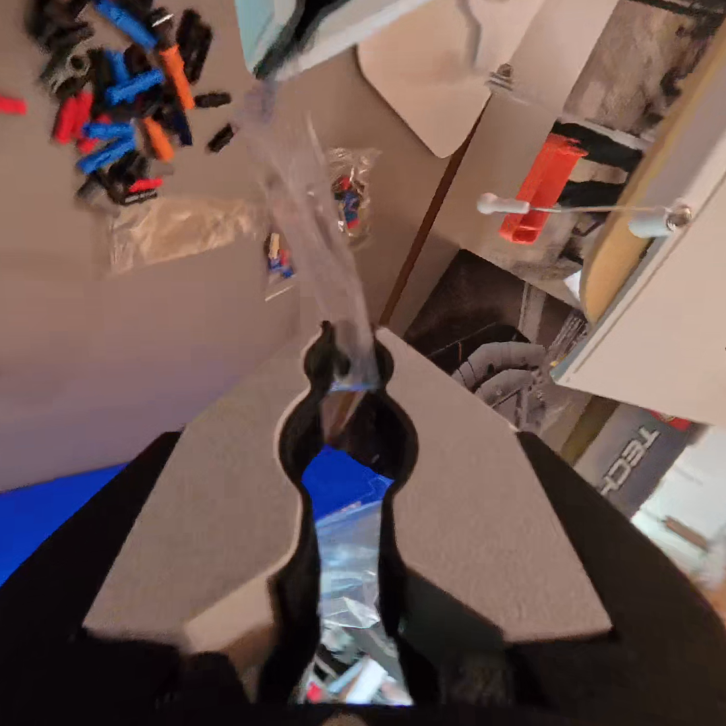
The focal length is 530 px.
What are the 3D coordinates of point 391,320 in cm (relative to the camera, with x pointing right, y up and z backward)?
(2.6, 4.0, -50.2)

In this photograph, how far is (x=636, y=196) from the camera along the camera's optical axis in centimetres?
27.1

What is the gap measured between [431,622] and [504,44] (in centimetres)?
41.6

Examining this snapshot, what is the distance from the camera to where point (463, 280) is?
0.53 metres

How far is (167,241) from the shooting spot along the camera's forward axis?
0.26 metres

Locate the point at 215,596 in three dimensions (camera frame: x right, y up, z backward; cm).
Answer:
(-1.9, -2.9, -6.5)

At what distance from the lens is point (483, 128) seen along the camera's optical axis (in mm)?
438

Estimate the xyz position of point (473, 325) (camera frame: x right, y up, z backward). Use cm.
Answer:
(10.6, 3.6, -51.8)

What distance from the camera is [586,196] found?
94.35 inches

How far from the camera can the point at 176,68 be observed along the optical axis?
21.0 centimetres

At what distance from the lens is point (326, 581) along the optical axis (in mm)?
363

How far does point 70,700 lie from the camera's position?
54 mm

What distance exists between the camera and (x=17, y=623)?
6.2cm
